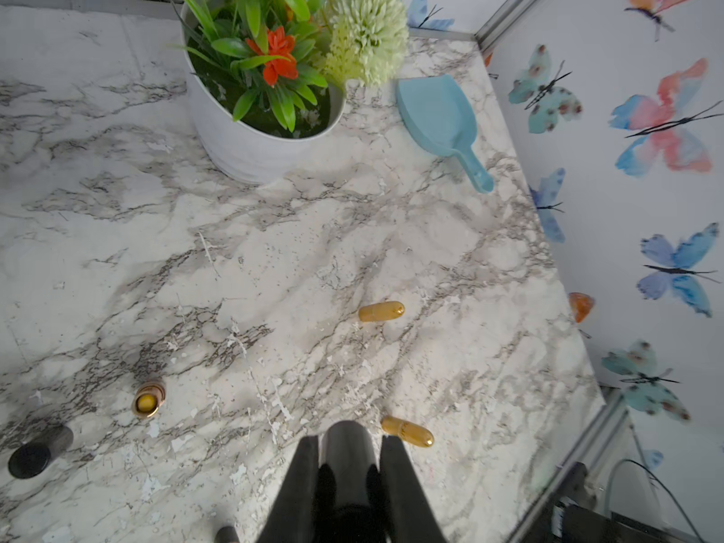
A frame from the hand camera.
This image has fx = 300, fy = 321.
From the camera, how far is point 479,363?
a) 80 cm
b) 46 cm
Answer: b
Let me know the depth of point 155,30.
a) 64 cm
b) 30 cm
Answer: b
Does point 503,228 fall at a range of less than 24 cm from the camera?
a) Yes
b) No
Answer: b
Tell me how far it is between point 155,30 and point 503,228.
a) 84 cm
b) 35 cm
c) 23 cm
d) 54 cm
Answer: d
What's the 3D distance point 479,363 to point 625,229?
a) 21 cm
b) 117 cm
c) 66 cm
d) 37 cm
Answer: d
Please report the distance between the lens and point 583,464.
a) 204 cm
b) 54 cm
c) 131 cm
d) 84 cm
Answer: b
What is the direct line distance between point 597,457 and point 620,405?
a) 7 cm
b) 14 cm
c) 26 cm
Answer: b
